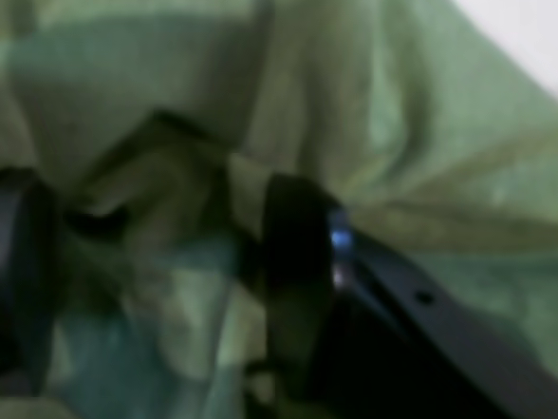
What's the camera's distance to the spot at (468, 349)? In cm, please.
7.1
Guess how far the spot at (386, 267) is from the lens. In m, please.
0.086
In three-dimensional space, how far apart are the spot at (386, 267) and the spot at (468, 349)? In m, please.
0.019
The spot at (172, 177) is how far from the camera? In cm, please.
9.9
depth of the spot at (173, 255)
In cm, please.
9.8
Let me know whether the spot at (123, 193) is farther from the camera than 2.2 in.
Yes
